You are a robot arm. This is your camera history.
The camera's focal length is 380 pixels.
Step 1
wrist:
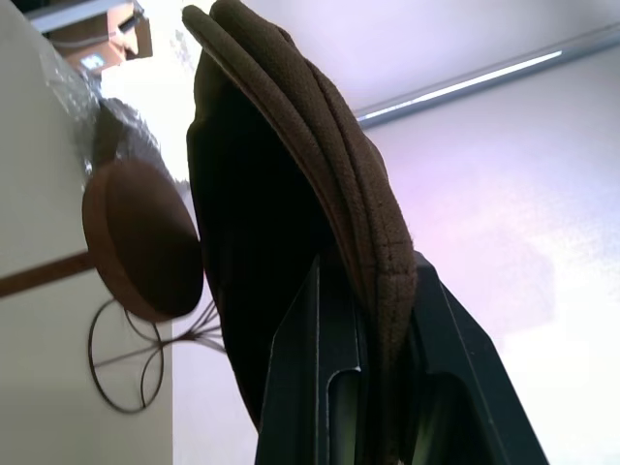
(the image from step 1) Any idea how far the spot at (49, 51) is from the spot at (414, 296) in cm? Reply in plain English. The distance from the spot at (49, 51) to the spot at (414, 296) is 72.8 centimeters.
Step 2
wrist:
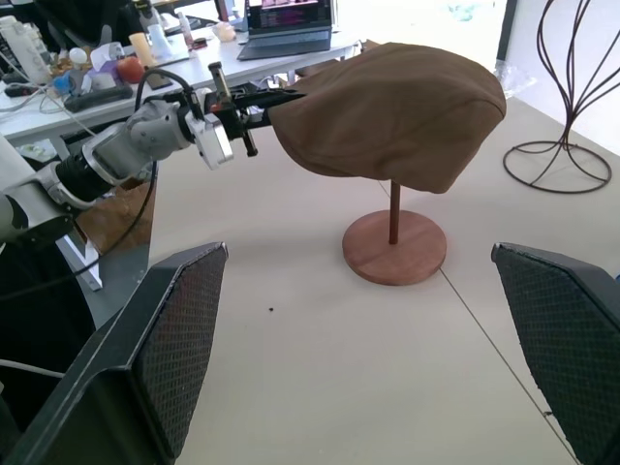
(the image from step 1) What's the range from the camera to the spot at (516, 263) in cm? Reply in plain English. The photo places the spot at (516, 263) at a depth of 69.4 centimeters.
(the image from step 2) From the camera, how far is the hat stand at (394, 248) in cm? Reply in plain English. The camera sees the hat stand at (394, 248) at a depth of 52.4 centimeters.
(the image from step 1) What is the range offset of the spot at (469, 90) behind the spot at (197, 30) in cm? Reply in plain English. Along the depth axis, the spot at (469, 90) lies beyond the spot at (197, 30) by 81.8 centimeters.
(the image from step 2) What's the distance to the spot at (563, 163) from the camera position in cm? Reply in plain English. The camera sees the spot at (563, 163) at a depth of 64.7 centimeters.
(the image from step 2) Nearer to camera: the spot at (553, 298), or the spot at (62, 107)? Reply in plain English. In the comparison between the spot at (553, 298) and the spot at (62, 107), the closer to the camera is the spot at (553, 298).
